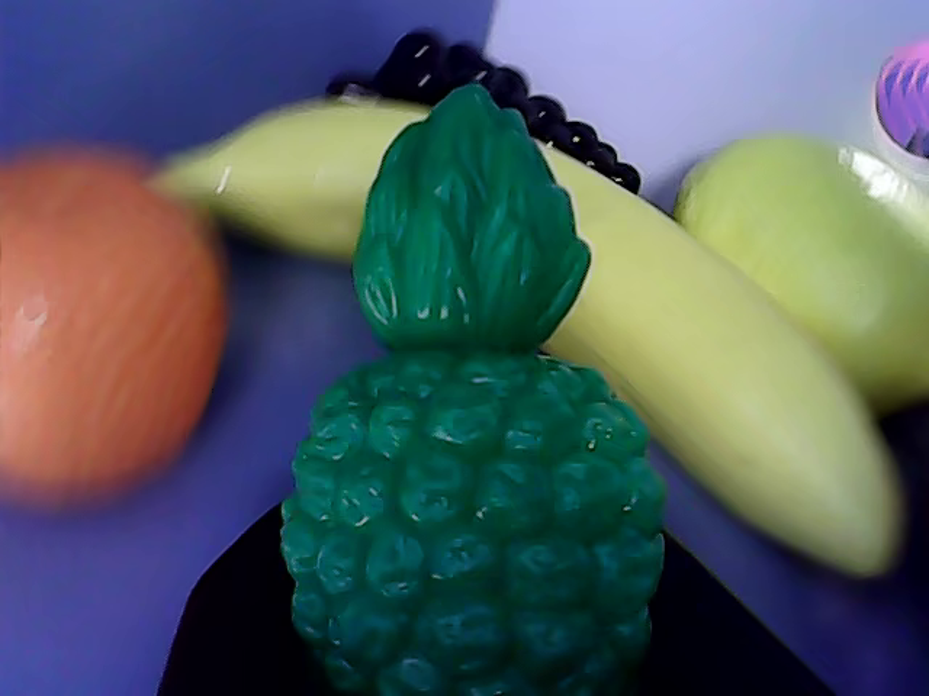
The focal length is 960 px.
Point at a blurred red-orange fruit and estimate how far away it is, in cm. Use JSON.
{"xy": [102, 321], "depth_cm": 11.0}
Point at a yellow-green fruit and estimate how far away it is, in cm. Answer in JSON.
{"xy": [813, 247], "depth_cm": 18.8}
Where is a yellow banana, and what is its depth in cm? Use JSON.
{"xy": [711, 377], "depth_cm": 16.0}
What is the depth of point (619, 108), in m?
0.263
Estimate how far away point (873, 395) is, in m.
0.185
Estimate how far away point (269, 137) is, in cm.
16.2
